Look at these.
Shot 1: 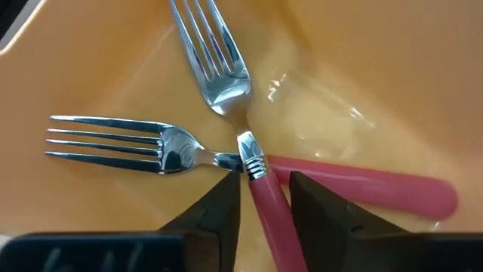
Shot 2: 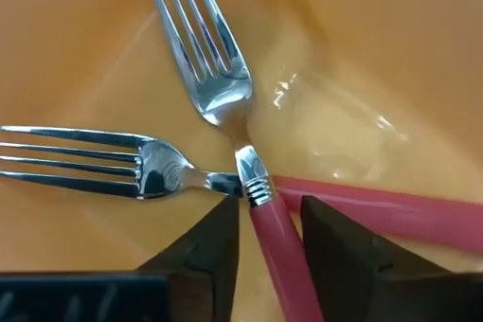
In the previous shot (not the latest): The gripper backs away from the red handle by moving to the left.
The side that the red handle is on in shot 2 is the right.
